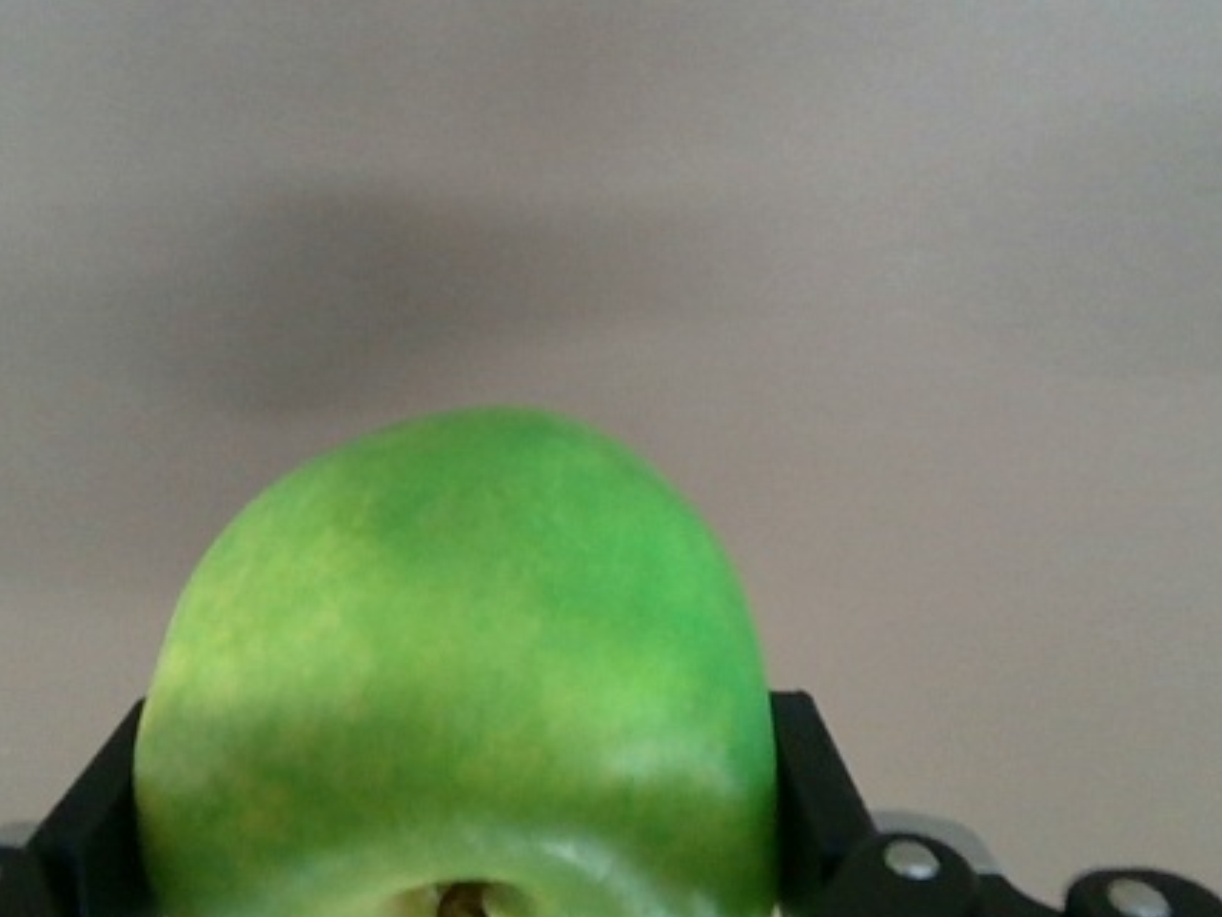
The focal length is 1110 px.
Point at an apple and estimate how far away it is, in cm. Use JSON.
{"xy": [458, 761], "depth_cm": 11.1}
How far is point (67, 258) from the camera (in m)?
0.364
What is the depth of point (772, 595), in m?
0.393
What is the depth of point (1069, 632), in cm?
38.6
